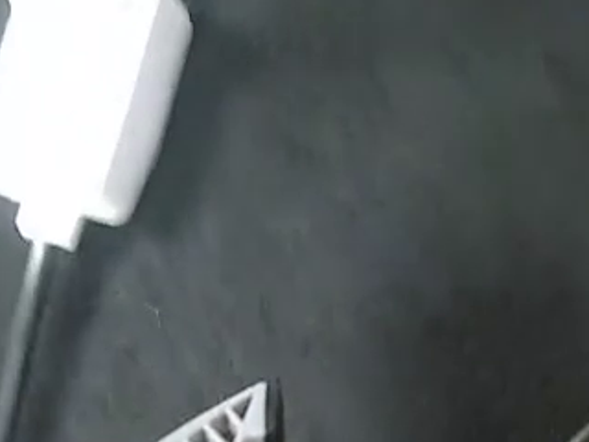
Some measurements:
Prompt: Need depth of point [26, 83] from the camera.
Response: around 16.4 cm

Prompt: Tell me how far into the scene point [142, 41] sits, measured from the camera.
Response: around 16.3 cm

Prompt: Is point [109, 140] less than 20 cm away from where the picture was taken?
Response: yes

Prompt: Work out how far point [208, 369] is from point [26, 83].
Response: around 6.5 cm

